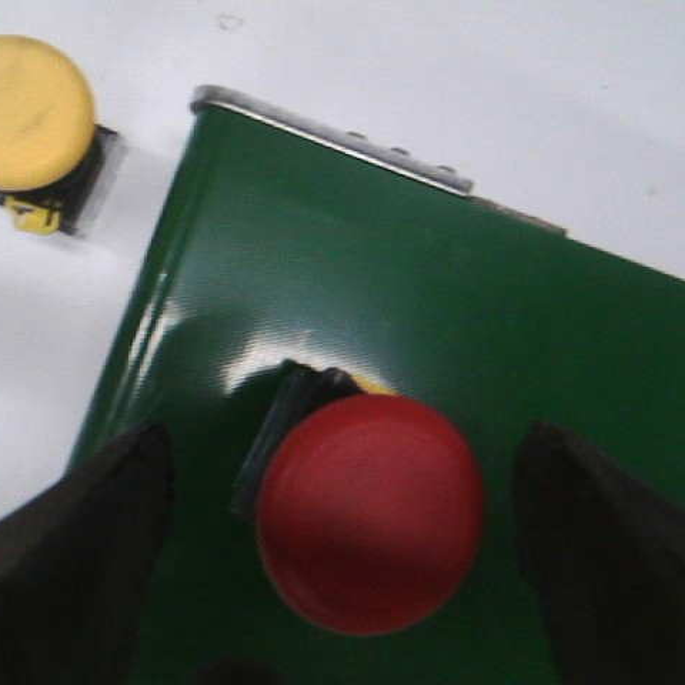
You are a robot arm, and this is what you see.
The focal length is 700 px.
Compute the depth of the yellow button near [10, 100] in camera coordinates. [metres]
0.172
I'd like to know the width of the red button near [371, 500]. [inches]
1.5
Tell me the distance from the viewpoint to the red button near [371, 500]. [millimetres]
112
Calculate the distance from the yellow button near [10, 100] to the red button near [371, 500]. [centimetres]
13.2
